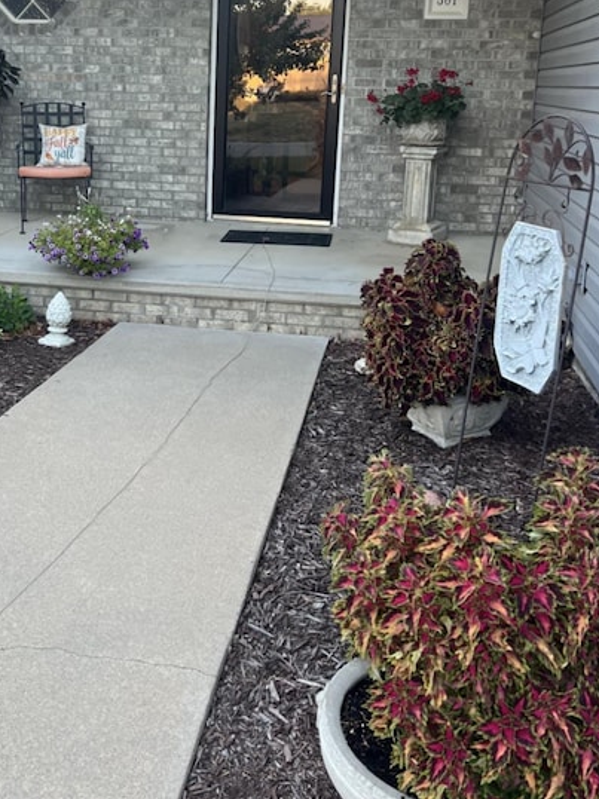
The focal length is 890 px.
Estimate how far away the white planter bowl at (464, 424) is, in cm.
329.7
